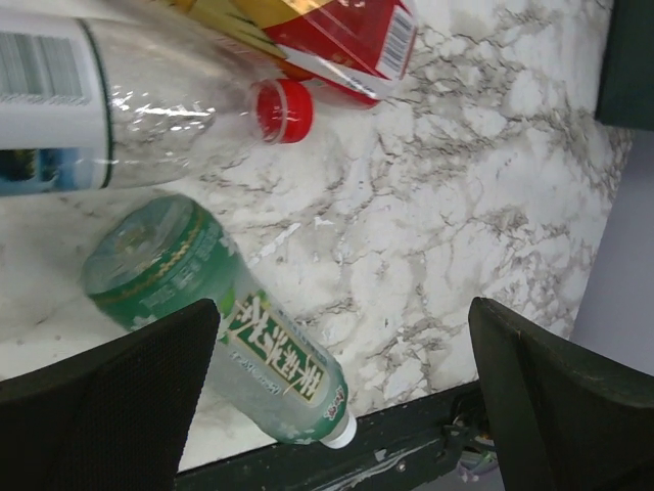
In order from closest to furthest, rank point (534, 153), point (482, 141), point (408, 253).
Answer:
point (408, 253) < point (482, 141) < point (534, 153)

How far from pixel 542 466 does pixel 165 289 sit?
15.0 cm

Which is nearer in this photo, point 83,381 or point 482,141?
point 83,381

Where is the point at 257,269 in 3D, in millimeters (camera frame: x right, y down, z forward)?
(-44, 16, 291)

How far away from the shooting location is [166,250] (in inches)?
7.32

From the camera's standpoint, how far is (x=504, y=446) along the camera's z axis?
0.113 meters

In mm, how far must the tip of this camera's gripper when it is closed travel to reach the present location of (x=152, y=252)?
87

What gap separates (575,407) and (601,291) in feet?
2.663

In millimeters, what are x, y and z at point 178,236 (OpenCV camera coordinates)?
(-62, -4, 190)

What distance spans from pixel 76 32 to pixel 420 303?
34.0cm

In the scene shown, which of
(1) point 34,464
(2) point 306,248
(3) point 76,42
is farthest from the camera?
(2) point 306,248

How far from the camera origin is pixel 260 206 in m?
0.279

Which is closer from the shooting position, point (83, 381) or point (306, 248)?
point (83, 381)

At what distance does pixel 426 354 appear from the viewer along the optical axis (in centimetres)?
45.1

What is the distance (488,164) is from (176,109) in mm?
329

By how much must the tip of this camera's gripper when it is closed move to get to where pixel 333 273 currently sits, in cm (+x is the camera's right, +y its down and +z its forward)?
(0.0, 0.1, 18.6)

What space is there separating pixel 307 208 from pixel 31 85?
18.0cm

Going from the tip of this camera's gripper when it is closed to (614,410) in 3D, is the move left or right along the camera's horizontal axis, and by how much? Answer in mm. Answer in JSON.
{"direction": "right", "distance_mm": 39}

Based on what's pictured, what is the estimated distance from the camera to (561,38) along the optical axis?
0.456 m

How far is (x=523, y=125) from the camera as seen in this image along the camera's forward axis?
0.453 meters

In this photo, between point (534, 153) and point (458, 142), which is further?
point (534, 153)

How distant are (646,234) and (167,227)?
2.594 feet

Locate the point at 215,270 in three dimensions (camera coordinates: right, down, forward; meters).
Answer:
(-0.049, 0.011, 0.200)

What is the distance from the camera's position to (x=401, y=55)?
0.746 feet

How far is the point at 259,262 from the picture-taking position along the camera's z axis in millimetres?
290

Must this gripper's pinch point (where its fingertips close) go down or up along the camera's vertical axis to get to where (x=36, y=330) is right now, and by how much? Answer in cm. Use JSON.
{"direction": "down", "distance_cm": 2.0}

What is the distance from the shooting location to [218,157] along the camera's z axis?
0.833 ft
